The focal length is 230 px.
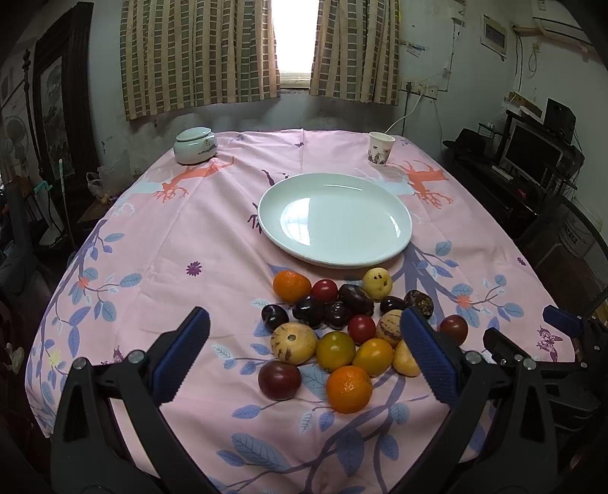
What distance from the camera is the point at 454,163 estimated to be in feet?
3.73

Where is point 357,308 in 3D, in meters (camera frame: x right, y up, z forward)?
(0.059, -0.075, 0.248)

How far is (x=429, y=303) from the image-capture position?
25.5cm

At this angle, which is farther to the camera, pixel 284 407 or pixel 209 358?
pixel 209 358

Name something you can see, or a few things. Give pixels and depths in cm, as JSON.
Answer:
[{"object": "paper cup", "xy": [381, 148], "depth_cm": 54.8}, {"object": "empty white plate", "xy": [395, 212], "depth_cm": 40.1}, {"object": "lidded ceramic jar", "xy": [194, 144], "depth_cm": 55.9}, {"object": "orange", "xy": [349, 388], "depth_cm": 16.7}]

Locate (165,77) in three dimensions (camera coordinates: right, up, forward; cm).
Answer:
(-74.5, 87.8, 85.8)

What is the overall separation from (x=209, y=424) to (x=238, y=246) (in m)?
0.25

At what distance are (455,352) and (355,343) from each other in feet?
0.58

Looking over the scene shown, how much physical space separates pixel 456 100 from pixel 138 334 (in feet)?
5.73

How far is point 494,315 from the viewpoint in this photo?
244 mm

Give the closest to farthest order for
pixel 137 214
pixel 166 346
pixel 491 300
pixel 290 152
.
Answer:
pixel 166 346
pixel 491 300
pixel 137 214
pixel 290 152

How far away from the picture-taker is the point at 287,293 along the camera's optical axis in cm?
25.7

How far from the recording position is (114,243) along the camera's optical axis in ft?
1.08

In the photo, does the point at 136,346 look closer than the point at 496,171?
Yes

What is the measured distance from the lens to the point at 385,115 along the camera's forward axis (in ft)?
3.76

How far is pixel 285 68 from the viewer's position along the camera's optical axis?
100.1 centimetres

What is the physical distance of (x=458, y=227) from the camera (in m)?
0.39

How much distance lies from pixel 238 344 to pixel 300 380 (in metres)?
0.08
